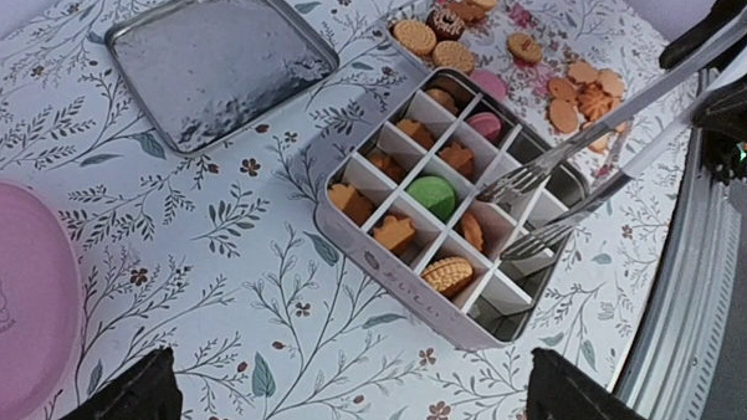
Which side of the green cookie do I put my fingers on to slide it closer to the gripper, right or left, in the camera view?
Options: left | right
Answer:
right
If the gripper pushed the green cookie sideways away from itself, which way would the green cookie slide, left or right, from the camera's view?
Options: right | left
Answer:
right
